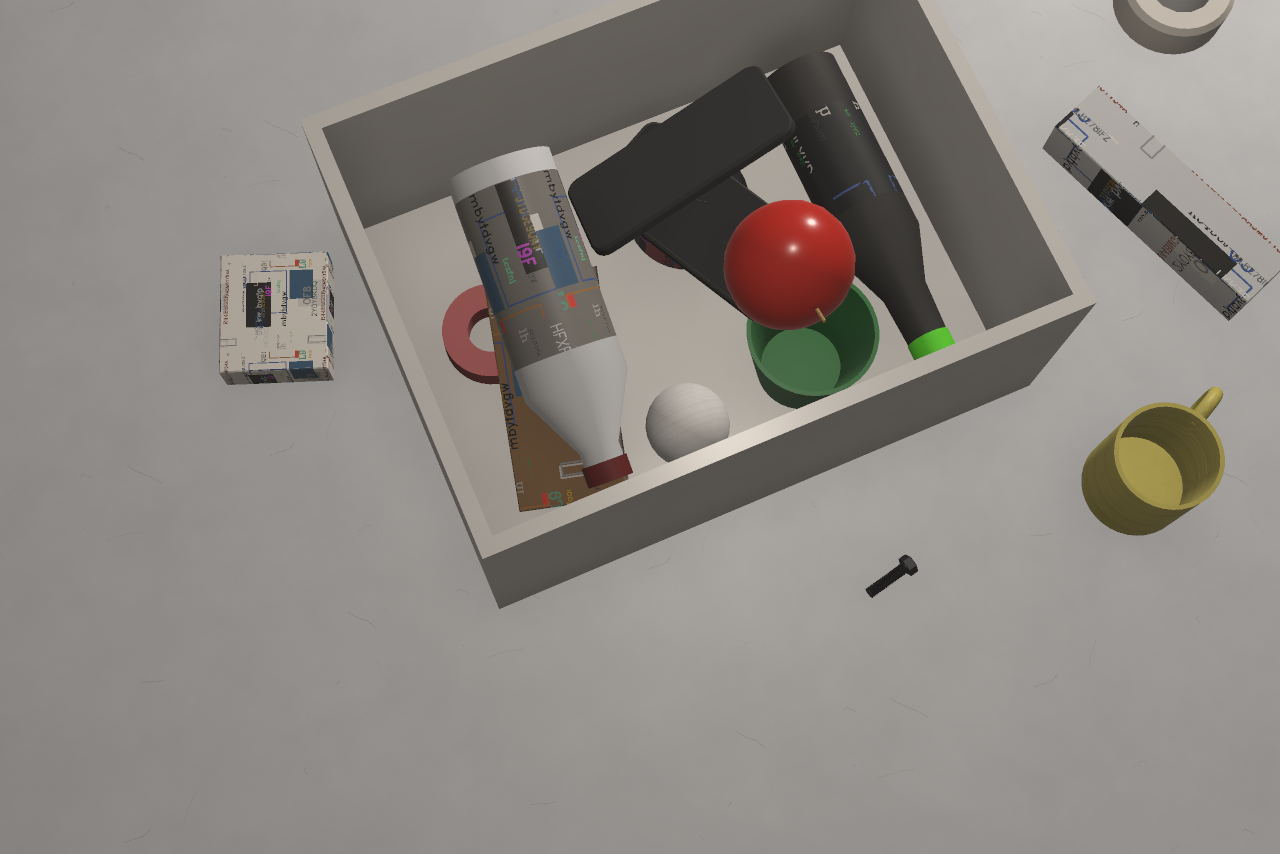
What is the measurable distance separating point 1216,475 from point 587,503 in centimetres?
41.8

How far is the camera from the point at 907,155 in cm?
122.3

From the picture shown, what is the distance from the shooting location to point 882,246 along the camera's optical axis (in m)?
1.167

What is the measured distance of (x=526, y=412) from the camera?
3.659 ft

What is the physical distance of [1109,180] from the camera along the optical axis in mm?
1211

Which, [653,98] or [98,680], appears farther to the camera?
[653,98]

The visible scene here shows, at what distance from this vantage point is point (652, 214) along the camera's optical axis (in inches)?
42.78

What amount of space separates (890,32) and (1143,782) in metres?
0.527

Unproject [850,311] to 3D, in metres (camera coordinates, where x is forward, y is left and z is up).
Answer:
(1.156, -0.142, 0.078)

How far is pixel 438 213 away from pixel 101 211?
240mm

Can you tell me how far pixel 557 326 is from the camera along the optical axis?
1042mm

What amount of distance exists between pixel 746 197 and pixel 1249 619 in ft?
1.455

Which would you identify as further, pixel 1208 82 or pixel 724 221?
pixel 1208 82

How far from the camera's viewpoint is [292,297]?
3.862 feet

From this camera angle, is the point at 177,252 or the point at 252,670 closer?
the point at 252,670

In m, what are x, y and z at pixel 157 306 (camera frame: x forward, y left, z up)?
(1.204, 0.338, 0.084)

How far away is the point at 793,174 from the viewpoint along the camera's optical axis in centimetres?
123.9

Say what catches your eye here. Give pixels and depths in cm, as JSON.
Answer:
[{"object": "box", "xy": [1164, 202], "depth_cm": 120.1}, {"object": "phone", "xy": [680, 160], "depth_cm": 109.9}]
